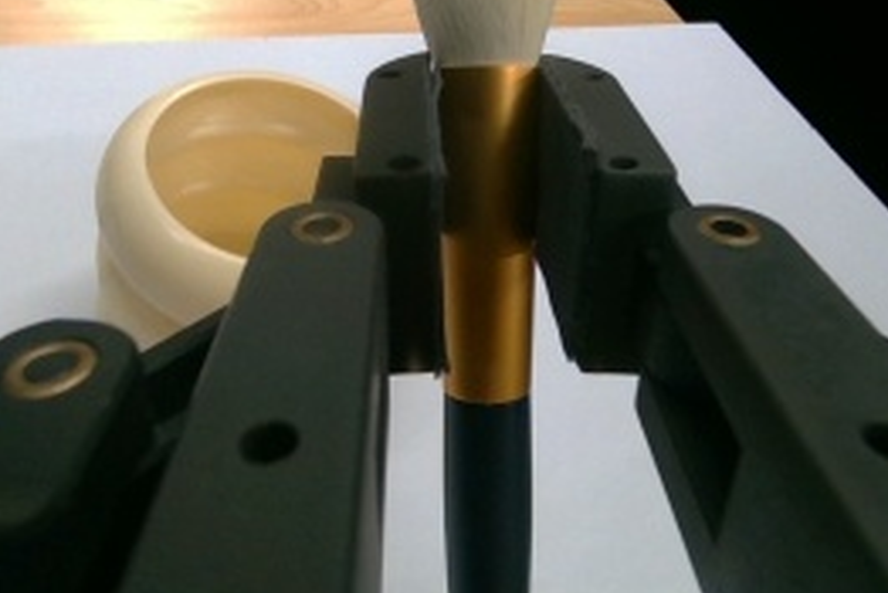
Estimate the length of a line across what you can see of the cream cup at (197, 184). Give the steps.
Actual size ≈ 9.9 cm
Opposite edges: (99, 304), (287, 76)
Apparent size = sqrt((287 - 99)^2 + (304 - 76)^2) = 296 px
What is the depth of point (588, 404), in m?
0.333
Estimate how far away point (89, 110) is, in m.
0.350
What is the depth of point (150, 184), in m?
0.213
